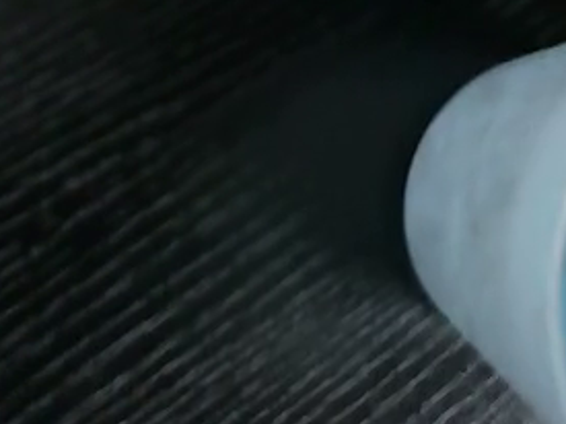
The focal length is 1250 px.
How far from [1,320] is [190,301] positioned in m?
0.04

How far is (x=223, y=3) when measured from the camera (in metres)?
0.25

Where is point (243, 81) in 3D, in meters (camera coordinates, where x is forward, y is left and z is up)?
(0.255, 0.008, 0.027)

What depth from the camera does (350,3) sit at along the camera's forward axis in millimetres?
261

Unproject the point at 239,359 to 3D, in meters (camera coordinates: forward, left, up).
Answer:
(0.257, 0.009, -0.030)

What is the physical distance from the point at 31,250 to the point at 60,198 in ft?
0.04

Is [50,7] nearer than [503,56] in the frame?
Yes

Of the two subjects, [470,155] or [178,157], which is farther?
[178,157]

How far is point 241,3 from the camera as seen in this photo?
0.837 ft

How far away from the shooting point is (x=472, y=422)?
0.886 ft

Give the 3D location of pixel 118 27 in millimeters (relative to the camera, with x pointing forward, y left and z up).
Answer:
(249, 33, 37)

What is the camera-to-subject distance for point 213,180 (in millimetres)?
255

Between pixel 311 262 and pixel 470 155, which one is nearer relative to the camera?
pixel 470 155

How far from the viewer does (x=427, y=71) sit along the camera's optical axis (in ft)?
0.87

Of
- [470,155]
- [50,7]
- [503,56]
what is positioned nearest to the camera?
[470,155]

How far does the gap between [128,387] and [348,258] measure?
53 millimetres

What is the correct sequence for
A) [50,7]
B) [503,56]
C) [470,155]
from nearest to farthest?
[470,155]
[50,7]
[503,56]

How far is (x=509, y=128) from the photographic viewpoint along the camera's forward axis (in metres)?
0.20

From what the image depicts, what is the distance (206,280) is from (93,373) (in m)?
0.03

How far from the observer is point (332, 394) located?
0.860ft

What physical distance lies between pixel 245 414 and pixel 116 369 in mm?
29

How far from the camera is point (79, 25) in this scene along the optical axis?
24.7 centimetres

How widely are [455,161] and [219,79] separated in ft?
0.18
